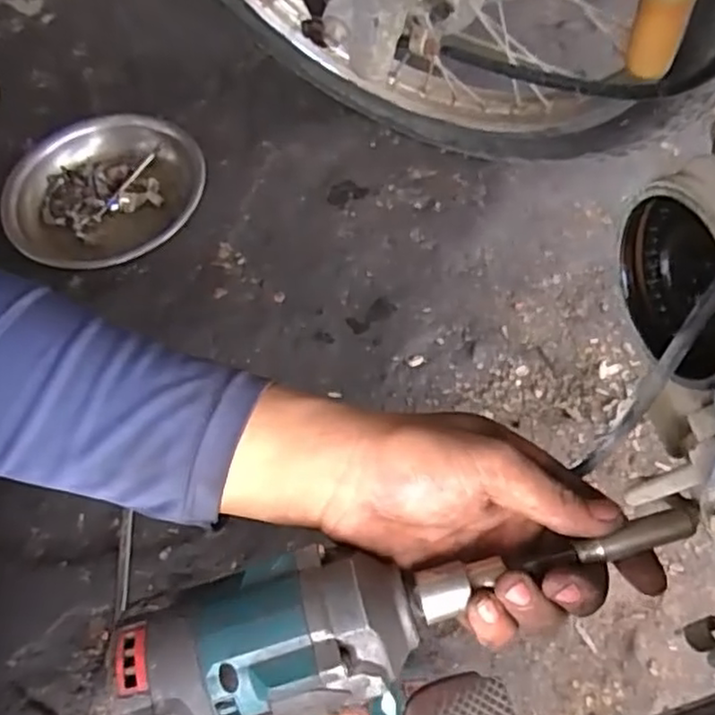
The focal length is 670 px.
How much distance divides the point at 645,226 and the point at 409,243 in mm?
434

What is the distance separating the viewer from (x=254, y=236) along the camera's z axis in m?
0.722

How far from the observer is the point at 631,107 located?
537 mm

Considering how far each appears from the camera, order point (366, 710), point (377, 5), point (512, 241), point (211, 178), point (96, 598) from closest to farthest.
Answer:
point (366, 710)
point (377, 5)
point (96, 598)
point (512, 241)
point (211, 178)

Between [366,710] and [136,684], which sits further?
[366,710]

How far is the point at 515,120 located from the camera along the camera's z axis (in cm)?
65.6

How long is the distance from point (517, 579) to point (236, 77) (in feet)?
2.420

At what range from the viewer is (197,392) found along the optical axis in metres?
0.293

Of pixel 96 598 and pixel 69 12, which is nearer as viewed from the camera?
pixel 96 598

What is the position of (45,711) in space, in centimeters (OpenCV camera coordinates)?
(-24.0, 27.3, 51.1)

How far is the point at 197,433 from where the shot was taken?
288 mm

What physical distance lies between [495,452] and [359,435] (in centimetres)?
5.6

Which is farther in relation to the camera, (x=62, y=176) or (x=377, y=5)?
(x=62, y=176)

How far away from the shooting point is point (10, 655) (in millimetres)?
533

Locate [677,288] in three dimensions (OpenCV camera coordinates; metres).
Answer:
(0.133, -0.028, 0.278)

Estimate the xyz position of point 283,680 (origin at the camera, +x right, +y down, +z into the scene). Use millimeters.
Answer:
(-27, 119, 244)

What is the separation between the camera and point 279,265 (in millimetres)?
702

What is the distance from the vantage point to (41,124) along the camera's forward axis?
0.821 metres

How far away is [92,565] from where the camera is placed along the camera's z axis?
564mm

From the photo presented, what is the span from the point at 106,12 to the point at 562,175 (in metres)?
0.610

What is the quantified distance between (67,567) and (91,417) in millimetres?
336

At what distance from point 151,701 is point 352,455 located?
11.8 cm

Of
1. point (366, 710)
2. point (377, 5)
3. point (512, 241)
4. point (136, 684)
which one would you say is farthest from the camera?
point (512, 241)
